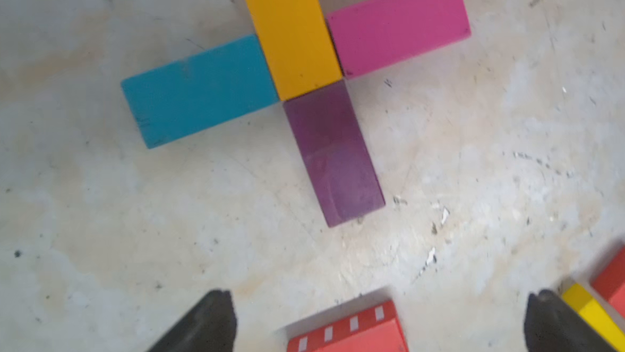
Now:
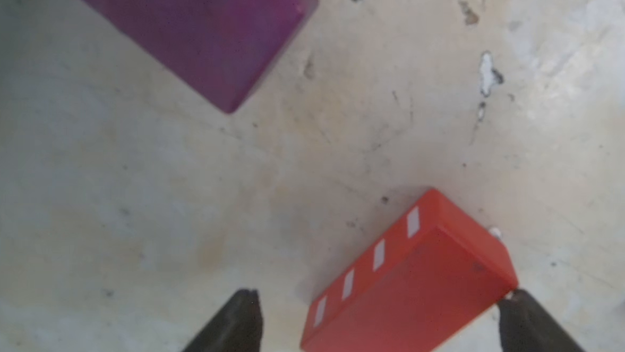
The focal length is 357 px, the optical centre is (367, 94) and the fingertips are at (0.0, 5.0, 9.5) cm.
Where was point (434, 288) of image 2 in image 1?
out of view
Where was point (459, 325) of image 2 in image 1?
out of view
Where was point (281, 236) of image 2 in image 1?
[296, 292]
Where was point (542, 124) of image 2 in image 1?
[443, 288]
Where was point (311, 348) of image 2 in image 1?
out of view
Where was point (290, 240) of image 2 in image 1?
[300, 296]
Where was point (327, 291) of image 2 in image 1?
[308, 334]
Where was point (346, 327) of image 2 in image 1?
out of view
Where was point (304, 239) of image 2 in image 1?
[307, 299]
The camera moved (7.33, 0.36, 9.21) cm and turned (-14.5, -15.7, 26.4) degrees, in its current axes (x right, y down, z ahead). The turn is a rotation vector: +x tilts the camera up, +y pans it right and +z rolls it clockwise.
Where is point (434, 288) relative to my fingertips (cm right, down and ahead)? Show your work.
In image 1: out of view, so can't triangulate
Depth ~ 8.7 cm
Right of the camera ~ 1.6 cm
Down from the camera ~ 4.4 cm
From the fingertips = (right, down, depth) - fingertips = (1.6, 4.4, 8.7) - (0.0, 5.0, 9.5) = (1.6, -0.6, -0.8) cm
Would closing now pinch that exact spot? yes
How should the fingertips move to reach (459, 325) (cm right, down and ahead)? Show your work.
In image 1: out of view, so can't triangulate
Depth ~ 9.1 cm
Right of the camera ~ 2.3 cm
Down from the camera ~ 5.5 cm
From the fingertips = (right, down, depth) - fingertips = (2.3, 5.5, 9.1) - (0.0, 5.0, 9.5) = (2.3, 0.5, -0.4) cm
Would closing now pinch that exact spot? maybe
